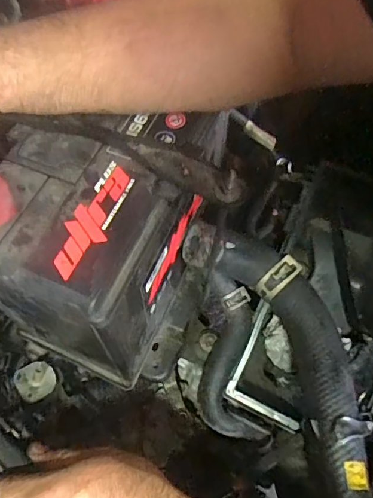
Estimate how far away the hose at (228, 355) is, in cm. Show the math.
Endpoints: (214, 271), (238, 439)
Physical size ~ 15.8 cm
Size in pixels = sqrt((238 - 214)**2 + (439 - 271)**2) = 170 px
Focal length ~ 420 px
Depth = focal length * physical size / size in pixels = 420 * 15.8 / 170 = 39.0 cm
